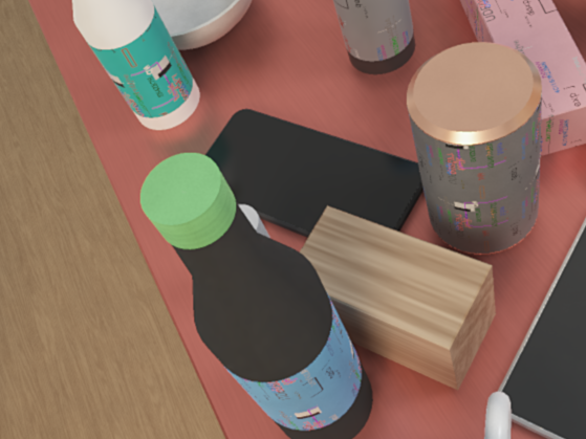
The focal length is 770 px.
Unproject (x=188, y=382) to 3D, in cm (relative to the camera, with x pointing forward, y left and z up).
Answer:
(143.9, 19.9, -31.0)

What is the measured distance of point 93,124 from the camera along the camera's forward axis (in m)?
0.62

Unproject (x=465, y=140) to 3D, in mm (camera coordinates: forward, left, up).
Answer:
(381, -84, 38)

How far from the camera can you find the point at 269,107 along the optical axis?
1.917 feet

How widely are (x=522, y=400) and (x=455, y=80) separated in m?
0.17

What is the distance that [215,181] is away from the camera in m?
0.26

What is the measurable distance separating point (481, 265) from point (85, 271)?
1.35 meters

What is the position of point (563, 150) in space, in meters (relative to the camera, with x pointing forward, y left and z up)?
(0.502, -0.172, 0.044)

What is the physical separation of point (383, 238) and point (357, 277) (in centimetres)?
2.7

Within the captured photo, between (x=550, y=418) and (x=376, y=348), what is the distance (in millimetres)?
100

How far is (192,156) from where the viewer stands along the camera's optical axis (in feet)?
0.89

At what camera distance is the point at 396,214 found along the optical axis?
49.9 cm

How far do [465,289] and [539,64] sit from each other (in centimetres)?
17.5

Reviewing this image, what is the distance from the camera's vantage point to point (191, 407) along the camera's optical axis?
1.41 m

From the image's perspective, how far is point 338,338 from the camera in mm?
363

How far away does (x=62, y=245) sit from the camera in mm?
1689

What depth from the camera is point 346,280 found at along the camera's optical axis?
0.42 m

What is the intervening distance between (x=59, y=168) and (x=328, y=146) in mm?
1405
